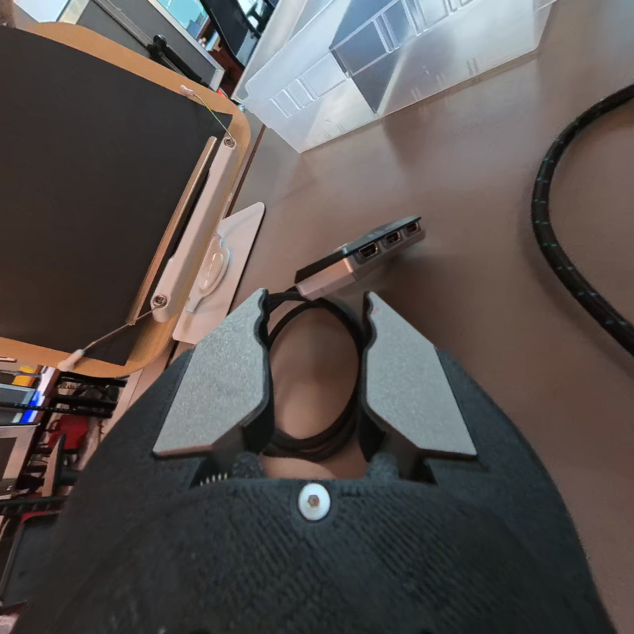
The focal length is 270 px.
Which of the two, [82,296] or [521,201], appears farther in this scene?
[82,296]

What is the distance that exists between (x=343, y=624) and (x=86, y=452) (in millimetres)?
4082

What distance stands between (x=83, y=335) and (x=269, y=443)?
0.184m

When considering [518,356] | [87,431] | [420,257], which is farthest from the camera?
[87,431]

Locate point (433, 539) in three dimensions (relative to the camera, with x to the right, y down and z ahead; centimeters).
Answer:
(2.0, 3.8, 4.5)

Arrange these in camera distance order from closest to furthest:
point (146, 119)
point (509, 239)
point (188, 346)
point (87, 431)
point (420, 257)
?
point (509, 239)
point (420, 257)
point (146, 119)
point (188, 346)
point (87, 431)

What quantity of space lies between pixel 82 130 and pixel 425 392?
37.6 cm

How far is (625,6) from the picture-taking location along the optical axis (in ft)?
0.513

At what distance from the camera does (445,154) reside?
8.09 inches

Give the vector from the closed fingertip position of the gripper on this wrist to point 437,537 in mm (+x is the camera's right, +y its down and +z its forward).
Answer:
(21, 52, -107)

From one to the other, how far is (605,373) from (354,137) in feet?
0.996

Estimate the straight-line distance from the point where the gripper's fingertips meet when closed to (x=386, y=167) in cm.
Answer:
16.8

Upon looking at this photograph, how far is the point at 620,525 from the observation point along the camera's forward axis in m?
0.094

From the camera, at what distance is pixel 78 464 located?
2.886 meters

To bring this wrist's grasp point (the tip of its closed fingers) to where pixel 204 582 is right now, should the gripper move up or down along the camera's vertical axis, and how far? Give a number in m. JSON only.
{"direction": "down", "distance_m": 0.055}

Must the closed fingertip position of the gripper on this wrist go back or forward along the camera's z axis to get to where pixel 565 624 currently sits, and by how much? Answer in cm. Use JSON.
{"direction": "back", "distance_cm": 11.5}

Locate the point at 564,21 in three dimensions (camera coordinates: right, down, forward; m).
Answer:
(0.167, -0.199, 0.179)

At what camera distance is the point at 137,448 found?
0.063 m

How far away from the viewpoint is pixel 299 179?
35.1cm

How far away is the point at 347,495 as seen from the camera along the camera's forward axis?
0.051 meters

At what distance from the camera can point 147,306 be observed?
9.68 inches

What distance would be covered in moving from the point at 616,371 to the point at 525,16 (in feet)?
0.740

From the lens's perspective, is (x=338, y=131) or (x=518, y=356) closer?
(x=518, y=356)

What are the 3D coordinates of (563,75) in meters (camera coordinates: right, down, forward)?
(0.154, -0.151, 0.166)

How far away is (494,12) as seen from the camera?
0.573 feet

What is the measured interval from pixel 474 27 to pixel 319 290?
8.69 inches

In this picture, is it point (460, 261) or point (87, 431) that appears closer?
point (460, 261)
